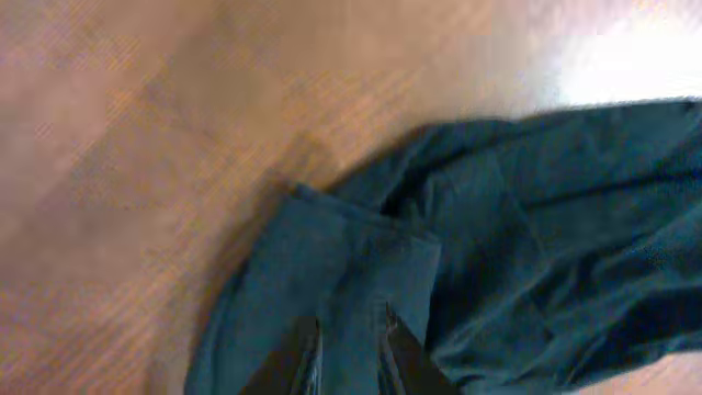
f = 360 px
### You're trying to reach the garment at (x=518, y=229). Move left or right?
right

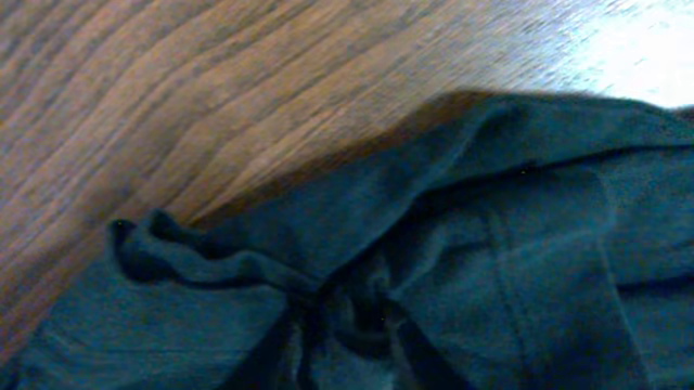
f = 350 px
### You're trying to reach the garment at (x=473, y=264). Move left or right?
right

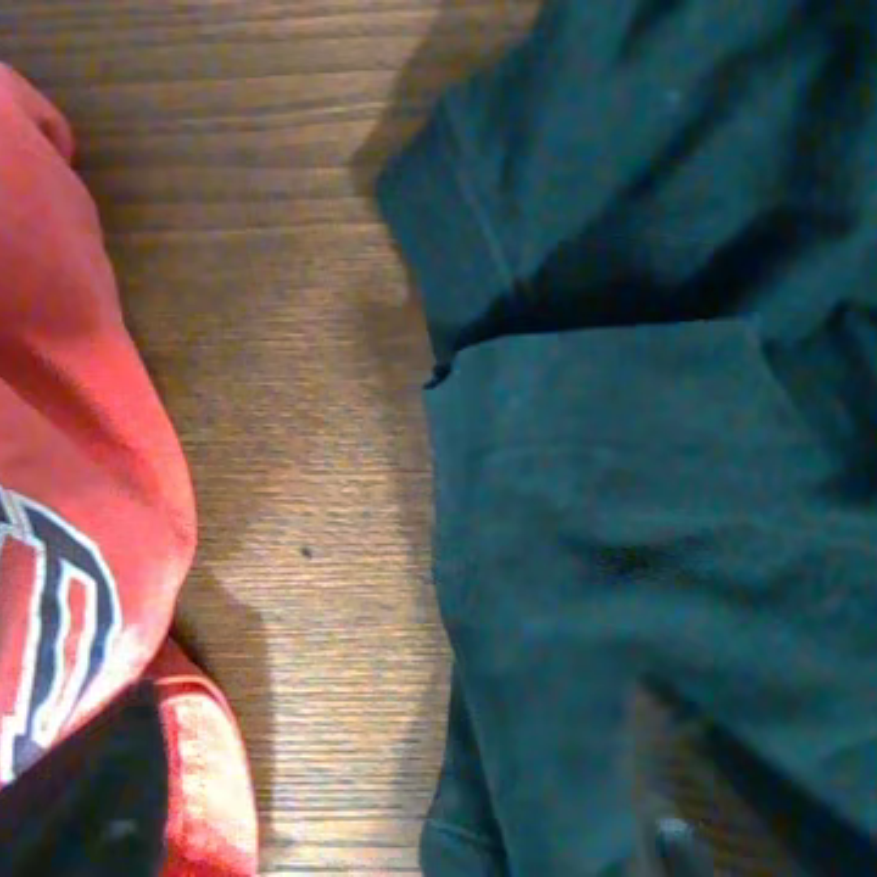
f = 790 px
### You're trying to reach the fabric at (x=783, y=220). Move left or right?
right

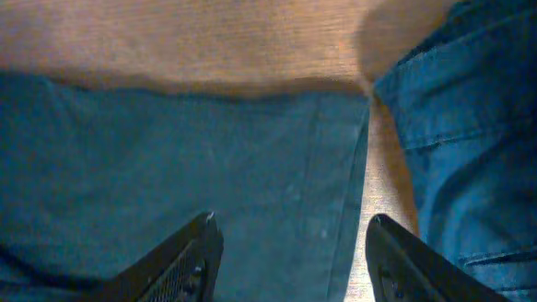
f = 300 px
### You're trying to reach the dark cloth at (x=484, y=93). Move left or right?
right

